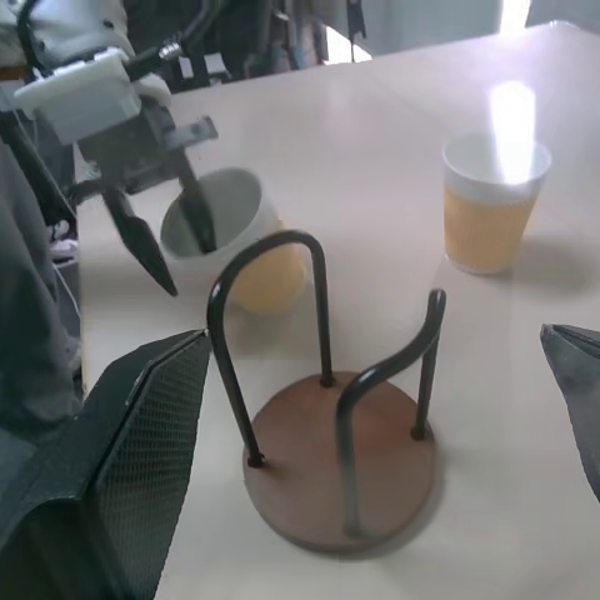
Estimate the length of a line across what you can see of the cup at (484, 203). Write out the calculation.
Physical size ~ 6.0 cm
Opposite edges: (444, 203), (534, 203)
Size in pixels = 534 - 444 = 90 px
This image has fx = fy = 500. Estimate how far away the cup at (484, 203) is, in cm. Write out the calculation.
Depth = focal length * physical size / size in pixels = 500 * 6.0 / 90 = 33.3 cm
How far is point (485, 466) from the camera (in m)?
0.26
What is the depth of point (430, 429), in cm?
27.6
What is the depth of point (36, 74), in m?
0.24
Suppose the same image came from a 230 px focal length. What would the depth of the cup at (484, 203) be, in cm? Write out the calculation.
Depth = focal length * physical size / size in pixels = 230 * 6.0 / 90 = 15.3 cm
